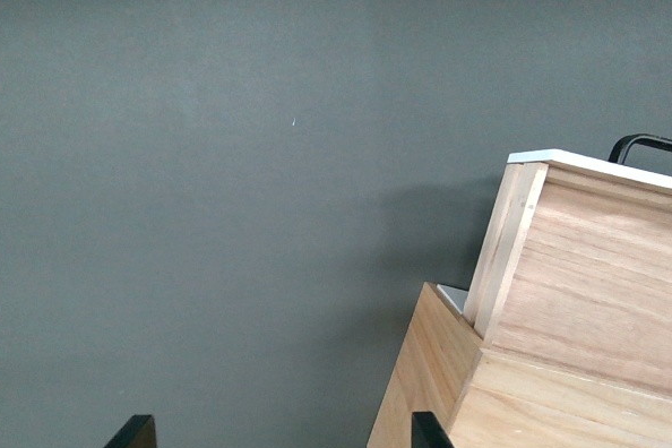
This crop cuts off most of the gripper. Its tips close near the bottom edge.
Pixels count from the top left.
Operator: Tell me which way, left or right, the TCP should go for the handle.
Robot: right
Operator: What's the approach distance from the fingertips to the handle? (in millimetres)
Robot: 220mm
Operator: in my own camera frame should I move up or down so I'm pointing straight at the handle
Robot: up
